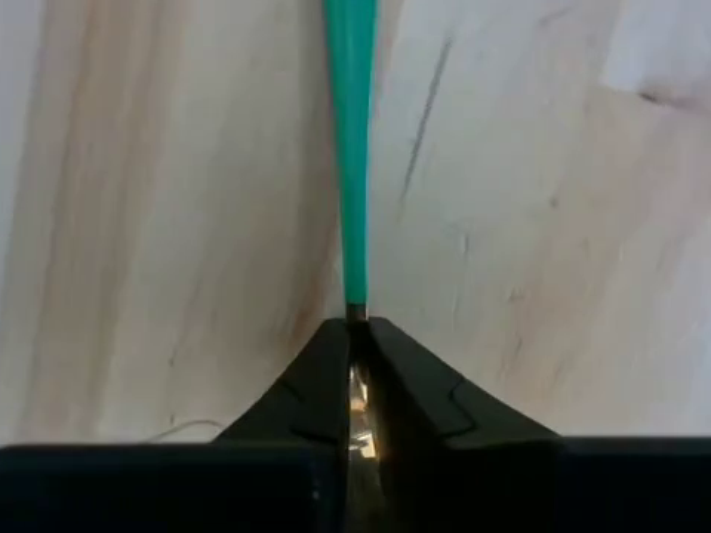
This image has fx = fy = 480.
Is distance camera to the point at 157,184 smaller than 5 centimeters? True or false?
false
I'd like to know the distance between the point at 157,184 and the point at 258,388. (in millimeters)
47 millimeters
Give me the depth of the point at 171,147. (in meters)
0.093 meters
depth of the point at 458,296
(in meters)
0.103 meters
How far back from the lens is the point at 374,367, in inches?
3.6 inches
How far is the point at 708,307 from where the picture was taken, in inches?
4.3 inches
